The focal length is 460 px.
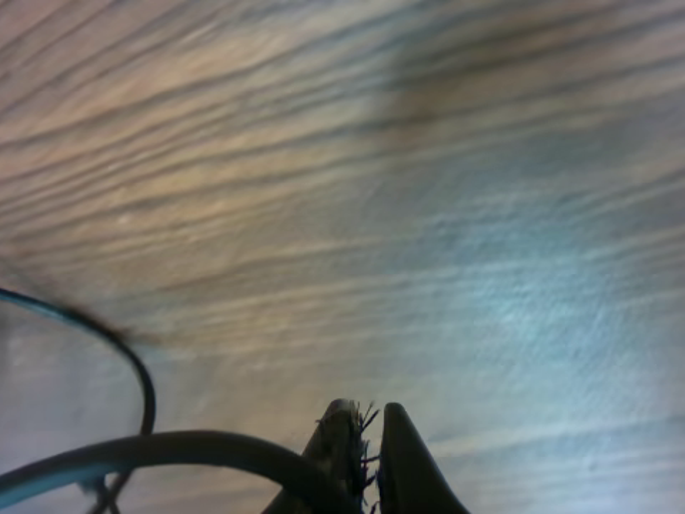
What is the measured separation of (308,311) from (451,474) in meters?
0.099

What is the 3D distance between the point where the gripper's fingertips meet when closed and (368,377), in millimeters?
89

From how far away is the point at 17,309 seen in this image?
0.721ft

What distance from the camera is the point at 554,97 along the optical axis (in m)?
0.115

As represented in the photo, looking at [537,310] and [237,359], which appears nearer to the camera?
[537,310]

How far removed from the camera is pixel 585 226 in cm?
12.9

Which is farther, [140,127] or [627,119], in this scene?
[140,127]

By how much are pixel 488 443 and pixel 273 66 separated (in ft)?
0.525

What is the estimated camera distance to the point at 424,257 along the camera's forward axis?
0.488 feet

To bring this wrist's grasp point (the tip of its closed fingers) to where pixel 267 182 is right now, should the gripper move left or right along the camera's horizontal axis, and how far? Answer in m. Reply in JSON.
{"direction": "left", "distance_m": 0.031}

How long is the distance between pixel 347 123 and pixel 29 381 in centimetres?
22.2

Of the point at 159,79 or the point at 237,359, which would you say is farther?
the point at 237,359

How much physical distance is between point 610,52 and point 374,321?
0.358 feet

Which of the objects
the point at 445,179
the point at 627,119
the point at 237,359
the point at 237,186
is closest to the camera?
the point at 627,119

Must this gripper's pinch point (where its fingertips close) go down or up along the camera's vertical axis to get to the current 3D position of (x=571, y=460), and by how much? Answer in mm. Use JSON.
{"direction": "down", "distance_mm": 46}

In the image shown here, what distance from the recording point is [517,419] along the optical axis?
17.3 centimetres

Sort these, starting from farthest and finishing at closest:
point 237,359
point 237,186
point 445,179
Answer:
point 237,359
point 237,186
point 445,179

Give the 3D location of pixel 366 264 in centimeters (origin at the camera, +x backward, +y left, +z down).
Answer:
(-15.7, -0.8, 0.3)

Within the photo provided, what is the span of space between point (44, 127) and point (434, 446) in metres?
0.189

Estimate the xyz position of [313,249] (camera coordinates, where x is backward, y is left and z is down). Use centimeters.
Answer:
(-15.9, 1.0, -0.3)

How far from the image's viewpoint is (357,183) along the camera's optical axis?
0.468ft

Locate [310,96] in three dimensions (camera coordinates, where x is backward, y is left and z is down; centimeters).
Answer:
(-13.3, 0.9, -4.6)

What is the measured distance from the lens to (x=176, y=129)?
15.0cm

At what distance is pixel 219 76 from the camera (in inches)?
5.42

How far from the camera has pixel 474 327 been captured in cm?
15.7

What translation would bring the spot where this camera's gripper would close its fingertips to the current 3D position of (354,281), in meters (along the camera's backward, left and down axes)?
(-0.067, 0.003, -0.026)

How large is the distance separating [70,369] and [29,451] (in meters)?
0.098
